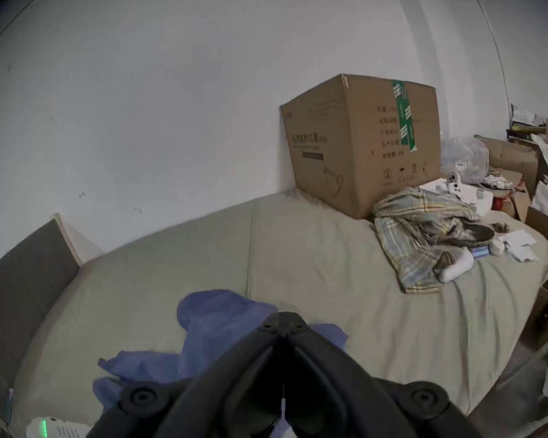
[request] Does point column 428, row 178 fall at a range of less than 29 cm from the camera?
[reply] no
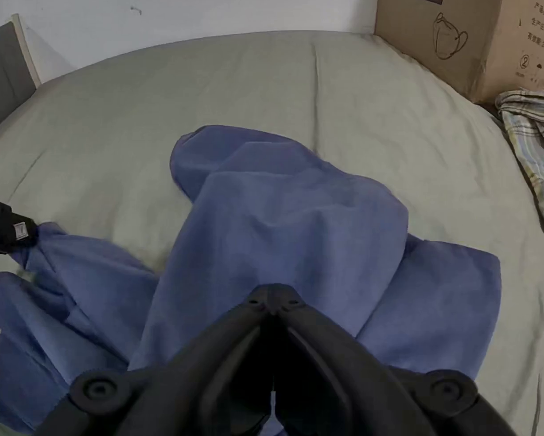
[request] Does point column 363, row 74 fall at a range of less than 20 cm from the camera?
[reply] no
